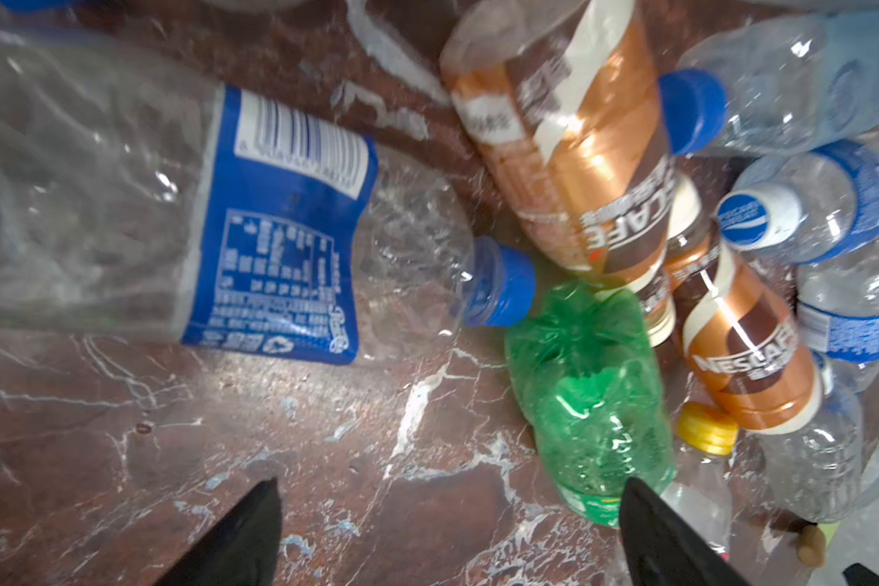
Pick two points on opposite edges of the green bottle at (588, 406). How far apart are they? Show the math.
Real size ≈ 5.4 cm
Endpoints: (529, 424), (662, 384)
Apparent size = √((662 - 529)² + (424 - 384)²) = 139 px
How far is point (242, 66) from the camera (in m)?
0.12
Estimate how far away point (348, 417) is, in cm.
16.6
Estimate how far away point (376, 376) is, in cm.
16.8
